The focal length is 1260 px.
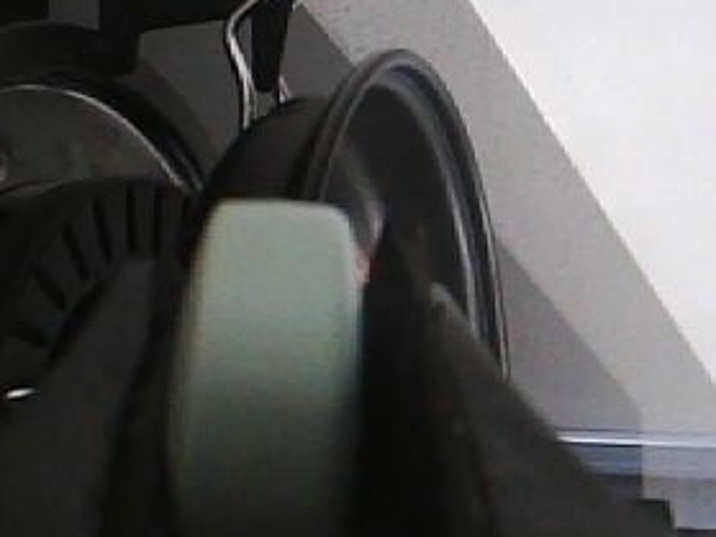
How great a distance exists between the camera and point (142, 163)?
310 mm

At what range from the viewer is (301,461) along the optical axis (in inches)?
4.05

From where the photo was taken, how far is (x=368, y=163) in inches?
12.07

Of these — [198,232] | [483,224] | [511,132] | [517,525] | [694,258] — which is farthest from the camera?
[694,258]

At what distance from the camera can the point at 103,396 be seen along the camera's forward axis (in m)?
0.10

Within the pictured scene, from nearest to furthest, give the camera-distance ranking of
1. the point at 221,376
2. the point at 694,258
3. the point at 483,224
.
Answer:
the point at 221,376
the point at 483,224
the point at 694,258

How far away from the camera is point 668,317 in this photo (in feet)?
3.24

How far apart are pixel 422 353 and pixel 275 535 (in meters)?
0.02

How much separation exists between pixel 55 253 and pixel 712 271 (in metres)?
0.72

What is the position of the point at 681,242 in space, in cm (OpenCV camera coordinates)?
(21.4, -1.8, 85.7)

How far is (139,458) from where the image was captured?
0.309ft

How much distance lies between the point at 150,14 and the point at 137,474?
0.676ft

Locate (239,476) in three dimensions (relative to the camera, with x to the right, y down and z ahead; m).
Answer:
(-0.009, 0.016, 0.102)

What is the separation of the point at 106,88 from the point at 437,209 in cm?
8.8

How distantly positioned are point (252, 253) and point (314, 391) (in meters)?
0.01

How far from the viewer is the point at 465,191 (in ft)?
1.06

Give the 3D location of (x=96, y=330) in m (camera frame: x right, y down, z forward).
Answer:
(-0.022, 0.005, 0.108)

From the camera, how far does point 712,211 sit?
805 mm

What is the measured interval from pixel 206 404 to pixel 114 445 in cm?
1.6

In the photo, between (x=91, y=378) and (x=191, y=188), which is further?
(x=191, y=188)

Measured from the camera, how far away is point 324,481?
103 mm

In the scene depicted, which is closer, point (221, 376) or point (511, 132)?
point (221, 376)
